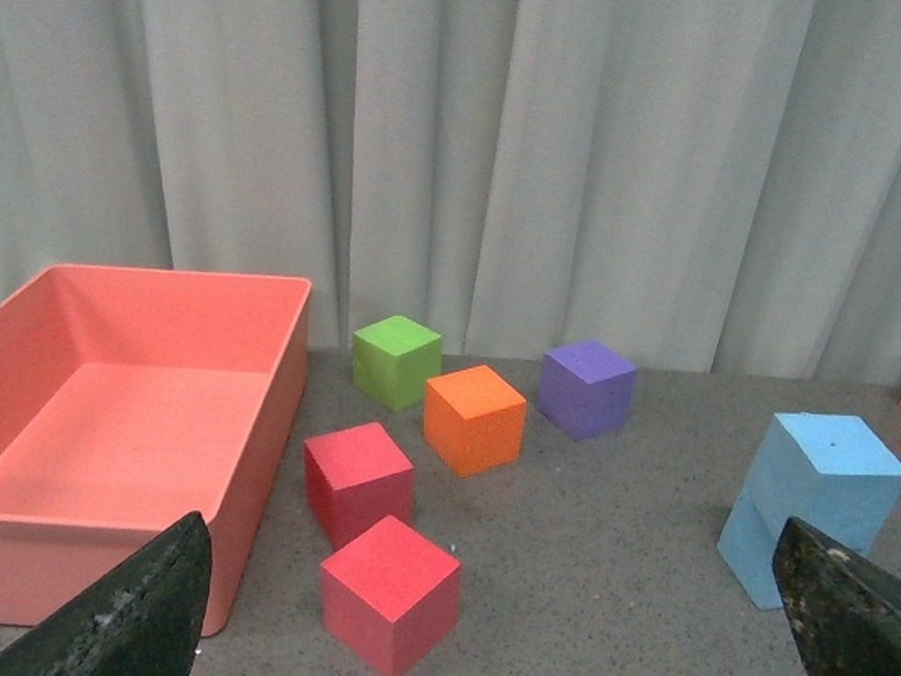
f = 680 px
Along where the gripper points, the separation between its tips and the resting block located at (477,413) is 37.7 centimeters.
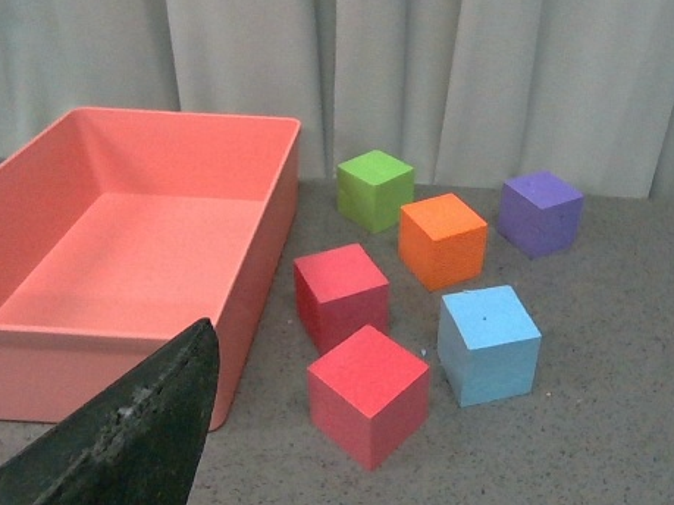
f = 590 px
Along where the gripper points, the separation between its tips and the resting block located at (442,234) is 37.7 centimeters.
